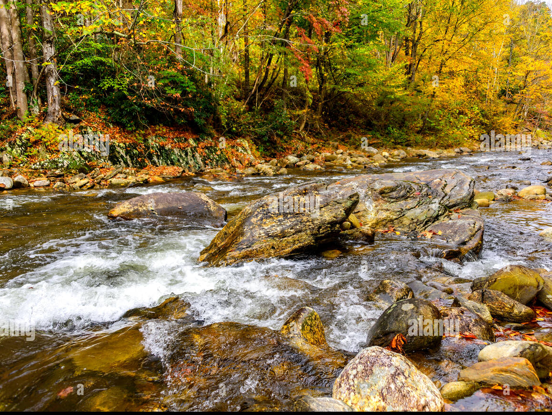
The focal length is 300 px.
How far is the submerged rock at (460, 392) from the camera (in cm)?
236.5
